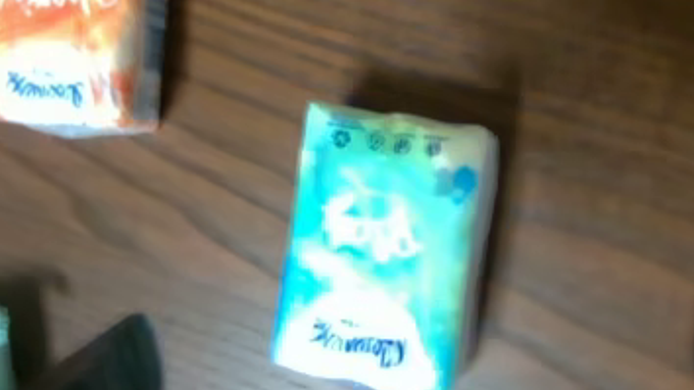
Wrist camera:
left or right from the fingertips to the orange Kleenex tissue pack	left
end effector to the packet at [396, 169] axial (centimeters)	7
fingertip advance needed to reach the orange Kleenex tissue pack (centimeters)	12
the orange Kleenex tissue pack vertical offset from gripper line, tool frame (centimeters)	up 2
